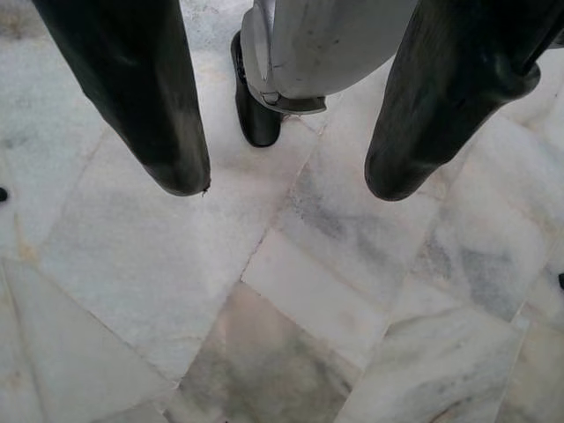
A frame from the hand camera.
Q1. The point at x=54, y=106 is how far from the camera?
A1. 23.0 in

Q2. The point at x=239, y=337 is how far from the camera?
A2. 25.6 in

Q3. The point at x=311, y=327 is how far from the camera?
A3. 26.3 in

